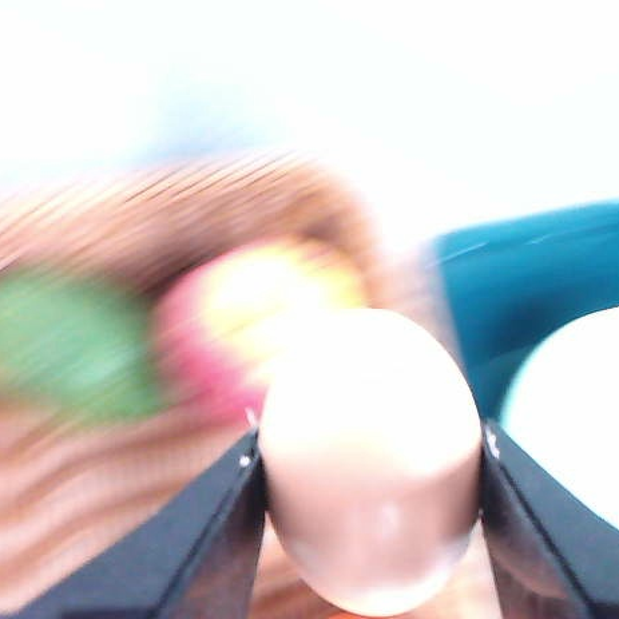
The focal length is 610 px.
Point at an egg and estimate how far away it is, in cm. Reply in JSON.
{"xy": [370, 421], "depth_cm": 9.9}
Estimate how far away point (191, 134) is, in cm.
33.4
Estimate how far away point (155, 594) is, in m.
0.071
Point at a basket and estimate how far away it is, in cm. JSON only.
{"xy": [38, 492], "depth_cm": 26.2}
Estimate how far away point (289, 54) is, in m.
0.362
